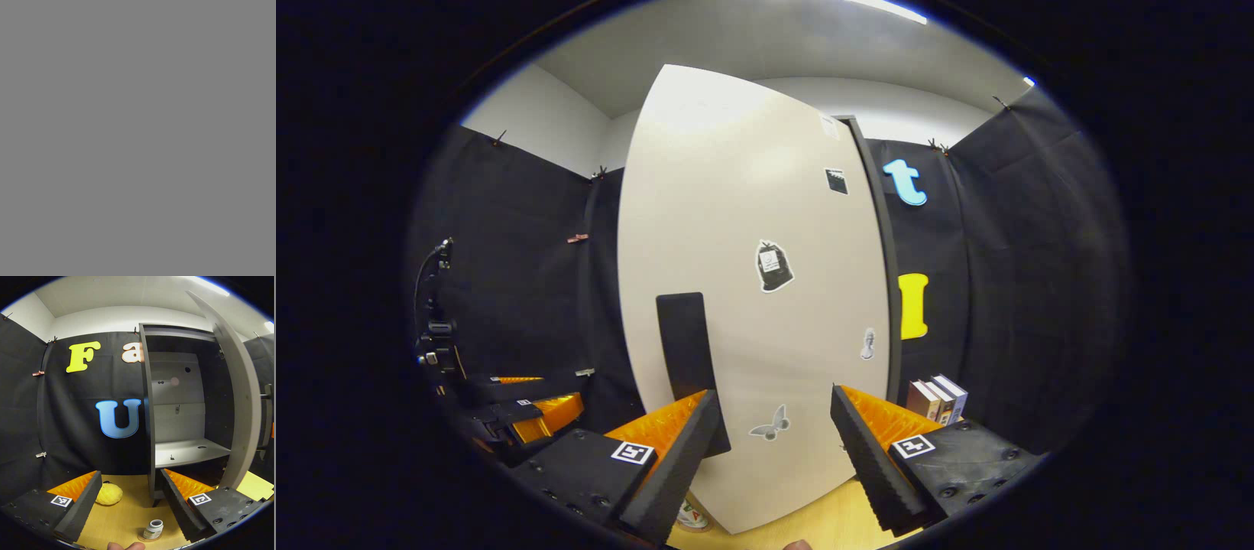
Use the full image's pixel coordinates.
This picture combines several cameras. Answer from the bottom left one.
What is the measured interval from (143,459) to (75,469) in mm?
571

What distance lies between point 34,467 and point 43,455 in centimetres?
15.2

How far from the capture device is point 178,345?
547mm

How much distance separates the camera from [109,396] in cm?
84.2

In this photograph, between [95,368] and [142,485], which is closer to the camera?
[142,485]

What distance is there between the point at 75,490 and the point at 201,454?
0.501m

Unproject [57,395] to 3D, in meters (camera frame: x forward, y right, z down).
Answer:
(0.778, -0.597, -0.149)

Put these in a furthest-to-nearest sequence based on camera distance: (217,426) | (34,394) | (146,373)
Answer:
1. (34,394)
2. (217,426)
3. (146,373)

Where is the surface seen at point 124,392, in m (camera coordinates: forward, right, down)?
(0.854, -0.085, -0.165)

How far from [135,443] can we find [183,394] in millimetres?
503

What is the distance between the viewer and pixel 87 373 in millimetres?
821

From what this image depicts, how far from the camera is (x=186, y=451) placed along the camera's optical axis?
1.641ft

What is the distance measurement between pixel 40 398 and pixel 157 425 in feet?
2.950

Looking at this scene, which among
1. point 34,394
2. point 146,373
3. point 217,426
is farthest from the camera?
point 34,394

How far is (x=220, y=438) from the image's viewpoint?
0.496 meters

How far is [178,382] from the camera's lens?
67.9 cm

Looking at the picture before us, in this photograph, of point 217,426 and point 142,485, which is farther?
point 142,485

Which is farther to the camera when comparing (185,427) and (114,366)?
(114,366)

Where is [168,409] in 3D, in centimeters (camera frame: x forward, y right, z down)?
(68.0, 18.2, -2.1)

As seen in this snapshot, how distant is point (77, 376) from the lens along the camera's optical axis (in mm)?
810

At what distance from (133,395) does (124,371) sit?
0.225 metres

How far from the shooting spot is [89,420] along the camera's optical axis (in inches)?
32.42

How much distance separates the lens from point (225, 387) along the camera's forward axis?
1.469 feet
